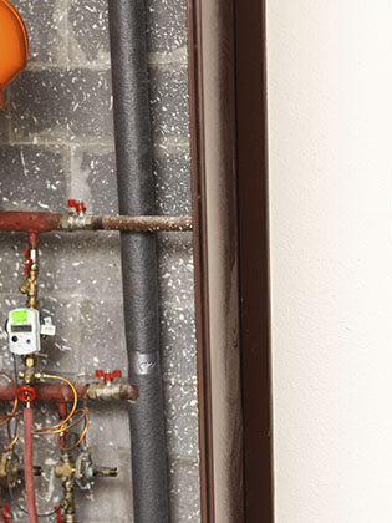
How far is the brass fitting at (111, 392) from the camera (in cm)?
225.2
